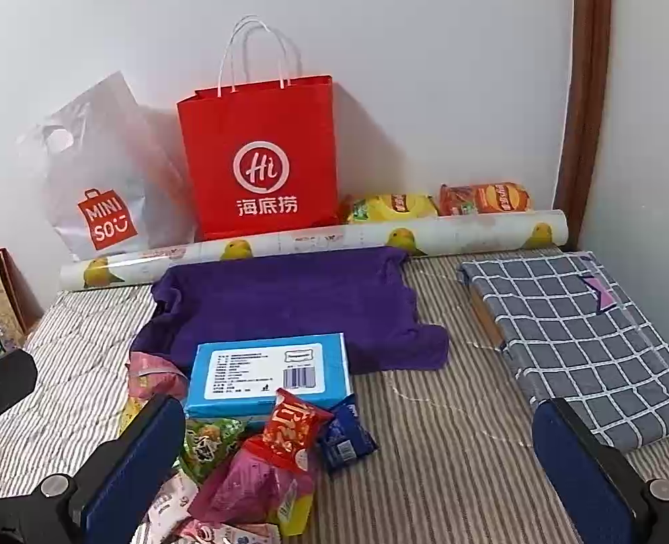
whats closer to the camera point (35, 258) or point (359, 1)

Should be point (359, 1).

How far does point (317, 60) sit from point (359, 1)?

Around 4.9 inches, point to point.

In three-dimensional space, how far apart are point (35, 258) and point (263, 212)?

Just about 23.7 inches.

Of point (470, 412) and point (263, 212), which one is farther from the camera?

My answer is point (263, 212).

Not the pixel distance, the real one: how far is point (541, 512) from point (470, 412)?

It's about 5.3 inches.

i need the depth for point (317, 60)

About 24.6 inches.

